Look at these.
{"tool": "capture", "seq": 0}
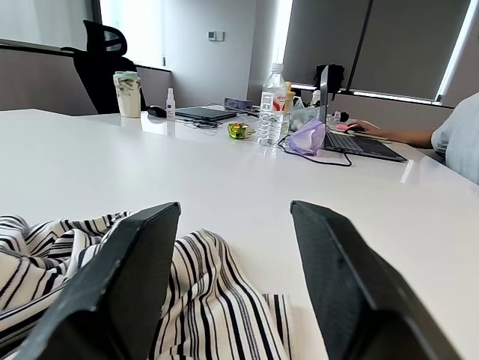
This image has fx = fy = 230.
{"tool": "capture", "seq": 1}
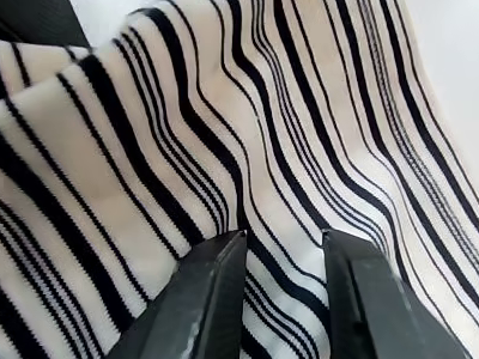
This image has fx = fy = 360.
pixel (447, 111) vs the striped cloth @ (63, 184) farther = pixel (447, 111)
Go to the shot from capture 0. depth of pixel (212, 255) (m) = 0.209
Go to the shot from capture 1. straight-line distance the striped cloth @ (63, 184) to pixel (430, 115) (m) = 0.117
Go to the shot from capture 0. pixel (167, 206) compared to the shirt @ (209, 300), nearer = pixel (167, 206)
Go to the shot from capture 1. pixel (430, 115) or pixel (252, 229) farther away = pixel (430, 115)
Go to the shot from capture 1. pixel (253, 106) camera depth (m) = 0.108
